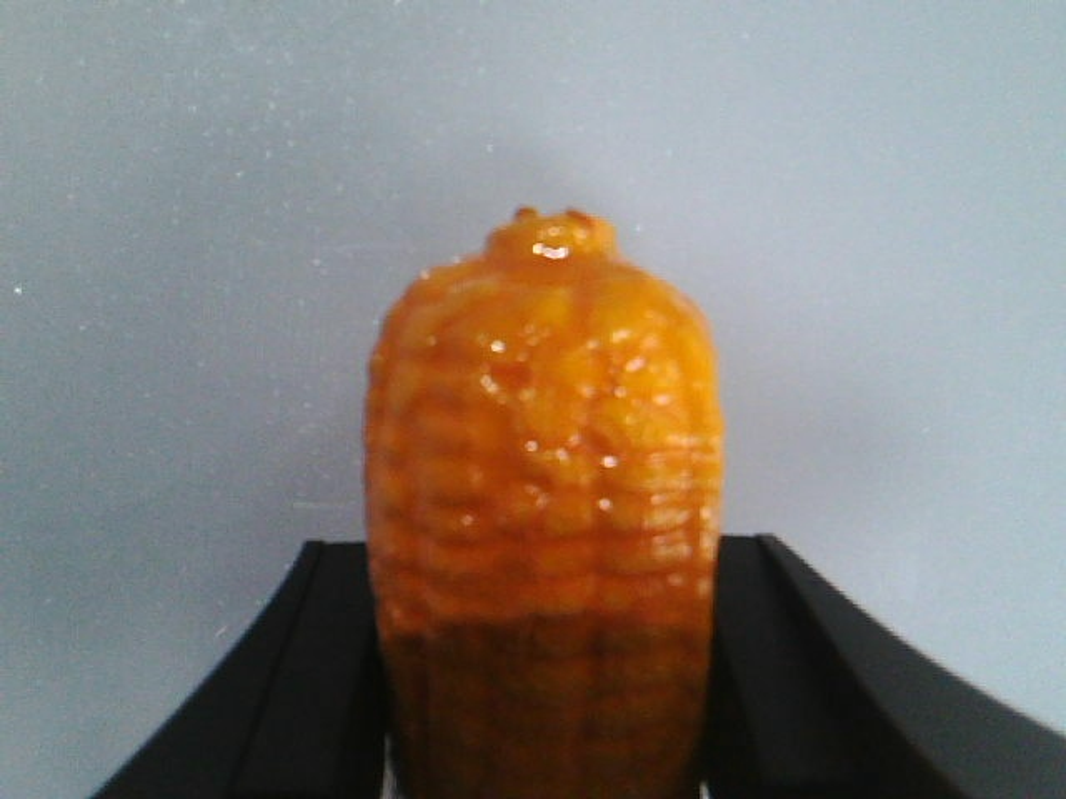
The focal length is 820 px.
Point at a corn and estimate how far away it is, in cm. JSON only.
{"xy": [545, 415], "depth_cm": 8.0}
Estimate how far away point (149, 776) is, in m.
0.071
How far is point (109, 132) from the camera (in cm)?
11.8
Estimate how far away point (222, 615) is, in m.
0.127
